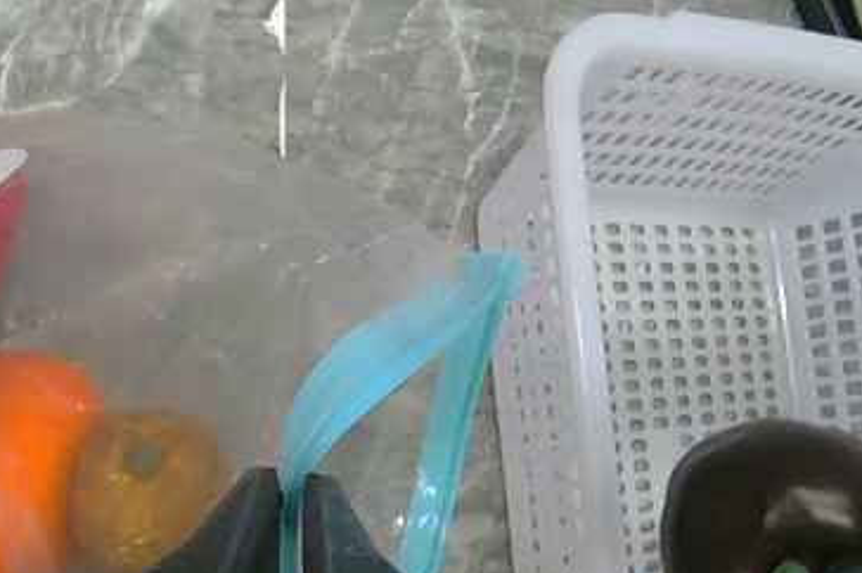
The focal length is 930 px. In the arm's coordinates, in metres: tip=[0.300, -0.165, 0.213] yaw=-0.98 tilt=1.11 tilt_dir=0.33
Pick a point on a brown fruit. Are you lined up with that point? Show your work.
Brown fruit: pixel (150, 477)
Where the gripper would land if lowered vertically: (115, 509)
Offset right in the picture ≈ 0.008 m
Offset up in the picture ≈ 0.009 m
Picture right, in the arm's axes = (cos(yaw), sin(yaw)) = (cos(-0.98), sin(-0.98)) = (0.557, -0.830)
Picture up, in the arm's axes = (-sin(yaw), cos(yaw)) = (0.830, 0.557)
Move = offset right · picture right + offset up · picture up = 0.008 · (0.557, -0.830) + 0.009 · (0.830, 0.557) = (0.012, -0.002) m
Goal = tip + move = (0.300, -0.165) + (0.012, -0.002) = (0.312, -0.167) m
Distance to move = √(0.012² + (-0.002)²) = 0.012 m
Lined up (within 0.02 m)? 0.012 < 0.02, so yes
